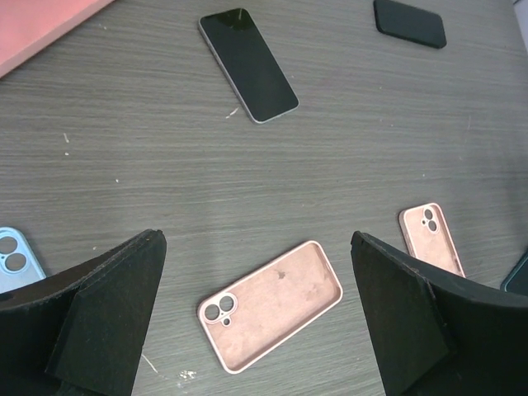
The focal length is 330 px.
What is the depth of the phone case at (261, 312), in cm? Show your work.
Physical size ≈ 16.5 cm
Endpoints: (210, 342), (333, 271)
Apparent size = √((333 - 210)² + (342 - 271)²) = 142 px
Distance from the camera = focal length · physical size / apparent size = 330 · 16.5 / 142 = 38.3 cm
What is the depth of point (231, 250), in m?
0.367
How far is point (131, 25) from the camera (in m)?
0.387
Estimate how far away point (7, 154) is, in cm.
31.1
